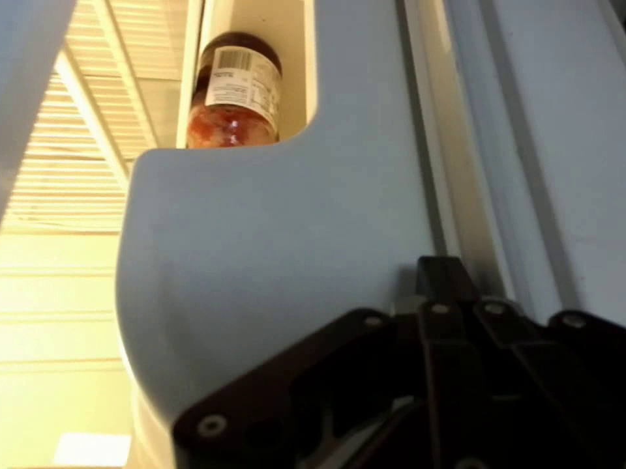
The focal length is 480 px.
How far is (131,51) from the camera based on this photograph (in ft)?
2.783

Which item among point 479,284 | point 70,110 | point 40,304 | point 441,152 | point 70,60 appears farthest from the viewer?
point 40,304

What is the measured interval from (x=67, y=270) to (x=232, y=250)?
2.291 feet

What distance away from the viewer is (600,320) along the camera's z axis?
0.115 m

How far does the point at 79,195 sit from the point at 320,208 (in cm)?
71.8

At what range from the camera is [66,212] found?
0.805 m

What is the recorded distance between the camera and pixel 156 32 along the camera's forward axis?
2.708ft

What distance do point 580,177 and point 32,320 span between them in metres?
0.783

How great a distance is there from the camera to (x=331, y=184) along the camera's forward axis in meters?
0.188

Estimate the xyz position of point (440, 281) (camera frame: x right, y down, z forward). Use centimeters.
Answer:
(3.9, 1.4, 14.3)

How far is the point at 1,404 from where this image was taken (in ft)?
2.301

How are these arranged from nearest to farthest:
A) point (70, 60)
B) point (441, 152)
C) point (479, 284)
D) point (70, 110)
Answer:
1. point (479, 284)
2. point (441, 152)
3. point (70, 60)
4. point (70, 110)

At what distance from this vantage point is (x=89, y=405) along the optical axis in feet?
2.302

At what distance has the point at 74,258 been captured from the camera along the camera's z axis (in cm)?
78.6

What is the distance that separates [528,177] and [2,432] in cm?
77.1

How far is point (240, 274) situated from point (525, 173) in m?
0.117

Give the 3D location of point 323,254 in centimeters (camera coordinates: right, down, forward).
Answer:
(0.4, 0.7, 17.6)

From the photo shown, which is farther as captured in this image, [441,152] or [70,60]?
[70,60]

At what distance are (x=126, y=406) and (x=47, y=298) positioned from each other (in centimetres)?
21.0

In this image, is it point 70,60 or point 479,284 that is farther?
point 70,60

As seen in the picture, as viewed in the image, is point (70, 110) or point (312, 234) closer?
point (312, 234)

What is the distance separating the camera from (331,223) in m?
0.181

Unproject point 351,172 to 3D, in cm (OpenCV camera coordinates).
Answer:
(1.5, -2.5, 19.1)
